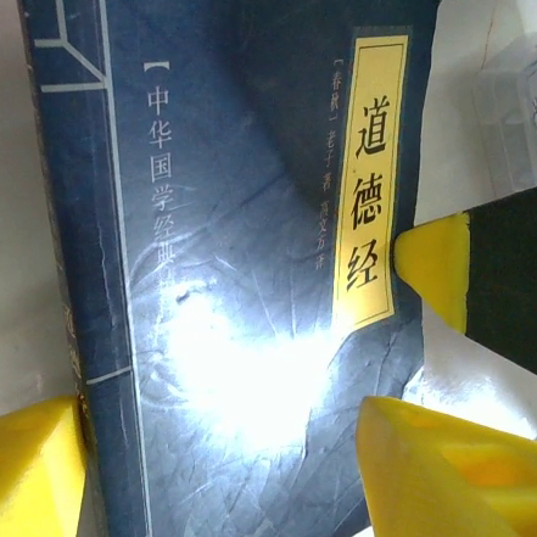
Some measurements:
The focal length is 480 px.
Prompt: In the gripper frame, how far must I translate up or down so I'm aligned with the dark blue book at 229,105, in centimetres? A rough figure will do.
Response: up: 5

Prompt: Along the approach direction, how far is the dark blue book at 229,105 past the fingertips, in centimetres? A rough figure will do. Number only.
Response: 3

